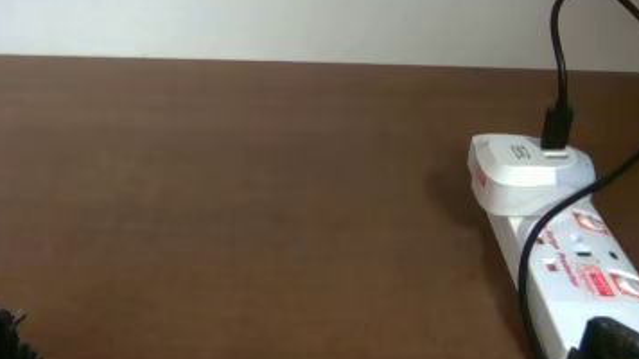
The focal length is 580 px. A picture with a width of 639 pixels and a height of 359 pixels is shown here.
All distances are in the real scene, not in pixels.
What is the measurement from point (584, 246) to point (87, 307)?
0.932ft

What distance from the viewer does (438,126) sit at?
51.7 centimetres

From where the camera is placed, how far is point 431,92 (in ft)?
1.881

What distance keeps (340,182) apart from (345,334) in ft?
0.469

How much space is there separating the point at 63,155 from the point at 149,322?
19.6cm

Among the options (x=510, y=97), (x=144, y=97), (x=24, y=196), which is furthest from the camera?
(x=510, y=97)

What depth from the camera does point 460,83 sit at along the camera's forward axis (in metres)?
0.593

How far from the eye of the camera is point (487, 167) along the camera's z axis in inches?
14.20

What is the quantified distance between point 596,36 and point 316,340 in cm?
48.7

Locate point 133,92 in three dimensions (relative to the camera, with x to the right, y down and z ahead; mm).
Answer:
(-177, -83, 545)

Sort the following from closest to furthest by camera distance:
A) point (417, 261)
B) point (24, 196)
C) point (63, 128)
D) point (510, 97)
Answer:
1. point (417, 261)
2. point (24, 196)
3. point (63, 128)
4. point (510, 97)

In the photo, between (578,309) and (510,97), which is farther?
(510,97)

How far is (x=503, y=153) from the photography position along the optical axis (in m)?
0.364

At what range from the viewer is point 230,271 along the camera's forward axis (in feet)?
1.157

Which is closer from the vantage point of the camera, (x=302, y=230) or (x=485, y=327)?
(x=485, y=327)

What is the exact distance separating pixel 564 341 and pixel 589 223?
102mm

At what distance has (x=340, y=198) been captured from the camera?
1.376 feet

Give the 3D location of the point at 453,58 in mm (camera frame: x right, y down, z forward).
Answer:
(144, -132, 626)

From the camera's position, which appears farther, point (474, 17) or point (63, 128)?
point (474, 17)

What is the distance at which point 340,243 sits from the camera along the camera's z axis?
1.247 ft

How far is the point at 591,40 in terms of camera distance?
0.621m

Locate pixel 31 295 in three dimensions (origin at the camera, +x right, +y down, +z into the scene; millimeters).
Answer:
(-162, 65, 328)

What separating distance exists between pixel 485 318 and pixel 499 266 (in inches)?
1.84
